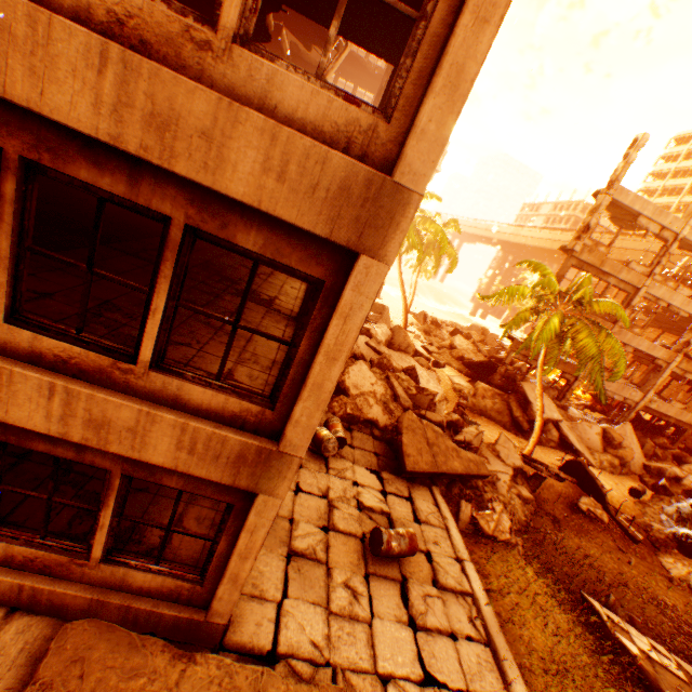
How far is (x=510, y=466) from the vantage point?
13.9 metres

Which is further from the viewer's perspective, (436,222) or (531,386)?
(436,222)

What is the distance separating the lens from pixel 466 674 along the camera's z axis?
5.99 m

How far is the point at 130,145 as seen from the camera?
279cm

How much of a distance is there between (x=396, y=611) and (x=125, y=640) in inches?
178

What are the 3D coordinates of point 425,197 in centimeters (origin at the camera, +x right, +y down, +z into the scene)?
(560, -1047, 2436)

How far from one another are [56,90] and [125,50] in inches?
24.5

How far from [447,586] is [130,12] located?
9757 millimetres

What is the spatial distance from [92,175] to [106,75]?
78 cm

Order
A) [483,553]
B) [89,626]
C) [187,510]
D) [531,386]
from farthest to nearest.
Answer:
[531,386], [483,553], [187,510], [89,626]

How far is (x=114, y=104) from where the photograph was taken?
2691 mm

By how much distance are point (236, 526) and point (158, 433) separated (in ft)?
5.44

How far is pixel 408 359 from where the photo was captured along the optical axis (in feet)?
62.6

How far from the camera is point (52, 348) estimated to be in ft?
11.5

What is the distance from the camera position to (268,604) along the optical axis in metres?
5.72

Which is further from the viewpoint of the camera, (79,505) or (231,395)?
(79,505)

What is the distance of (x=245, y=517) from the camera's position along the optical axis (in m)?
4.41

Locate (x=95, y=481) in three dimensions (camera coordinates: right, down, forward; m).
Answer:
(-4.34, 2.35, 6.00)

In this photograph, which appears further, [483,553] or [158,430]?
[483,553]

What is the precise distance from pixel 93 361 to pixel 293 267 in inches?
90.6

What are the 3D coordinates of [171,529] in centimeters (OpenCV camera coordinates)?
(-228, 239, 452)

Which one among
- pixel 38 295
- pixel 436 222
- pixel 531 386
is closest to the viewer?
pixel 38 295

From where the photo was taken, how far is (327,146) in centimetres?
298
